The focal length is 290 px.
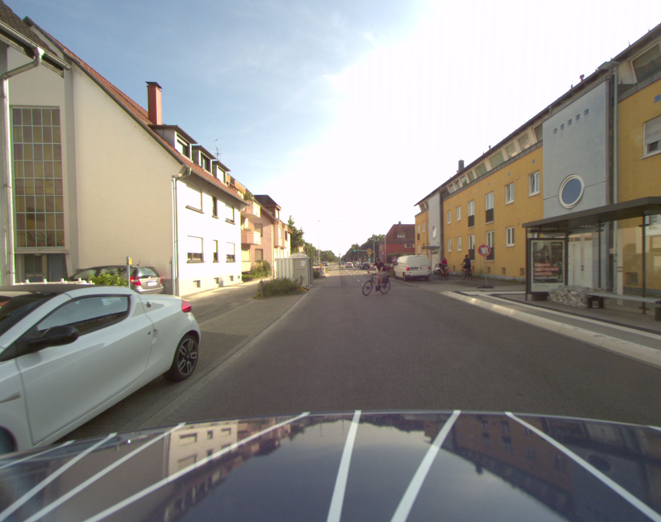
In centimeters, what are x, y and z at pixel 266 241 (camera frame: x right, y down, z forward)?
(-687, -210, 3352)

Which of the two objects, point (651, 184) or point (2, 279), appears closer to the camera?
point (2, 279)

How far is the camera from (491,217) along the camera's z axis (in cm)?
1999

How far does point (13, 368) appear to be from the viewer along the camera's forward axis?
7.31ft

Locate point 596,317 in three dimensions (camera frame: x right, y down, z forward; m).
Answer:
(6.90, 1.46, 6.89)

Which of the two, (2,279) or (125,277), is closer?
(2,279)

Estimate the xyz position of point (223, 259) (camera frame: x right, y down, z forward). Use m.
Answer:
(-6.78, -0.07, 19.79)

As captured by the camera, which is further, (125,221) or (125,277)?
(125,221)

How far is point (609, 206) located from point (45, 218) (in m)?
23.5

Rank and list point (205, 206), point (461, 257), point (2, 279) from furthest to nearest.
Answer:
point (461, 257) > point (205, 206) > point (2, 279)

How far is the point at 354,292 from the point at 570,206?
1088cm

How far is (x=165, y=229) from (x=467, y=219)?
21.6 m

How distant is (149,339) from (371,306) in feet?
26.0

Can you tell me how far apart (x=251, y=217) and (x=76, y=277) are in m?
18.9

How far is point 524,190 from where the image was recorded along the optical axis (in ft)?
53.1

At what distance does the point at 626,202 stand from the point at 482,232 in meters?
11.2

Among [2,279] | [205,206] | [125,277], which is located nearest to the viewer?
[2,279]

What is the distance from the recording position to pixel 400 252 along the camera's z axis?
54374 millimetres

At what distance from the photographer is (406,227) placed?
69.2 meters

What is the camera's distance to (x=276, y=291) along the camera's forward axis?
14.8m

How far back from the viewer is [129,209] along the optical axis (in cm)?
1417

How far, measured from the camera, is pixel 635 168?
31.9 feet

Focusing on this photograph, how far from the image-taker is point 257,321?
8939 millimetres
